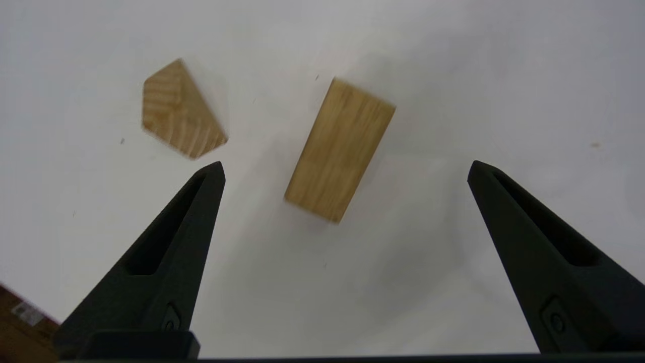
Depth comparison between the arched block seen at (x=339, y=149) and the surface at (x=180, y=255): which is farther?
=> arched block seen at (x=339, y=149)
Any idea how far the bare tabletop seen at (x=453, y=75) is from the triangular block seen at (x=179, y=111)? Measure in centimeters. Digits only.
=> 13.1
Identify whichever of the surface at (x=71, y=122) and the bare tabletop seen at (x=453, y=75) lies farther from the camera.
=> surface at (x=71, y=122)
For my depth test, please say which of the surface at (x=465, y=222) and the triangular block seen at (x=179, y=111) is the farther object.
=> surface at (x=465, y=222)
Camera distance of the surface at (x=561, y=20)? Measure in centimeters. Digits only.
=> 14.4
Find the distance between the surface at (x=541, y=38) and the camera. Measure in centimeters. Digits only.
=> 14.7
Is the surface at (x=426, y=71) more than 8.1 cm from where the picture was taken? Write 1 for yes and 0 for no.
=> 1
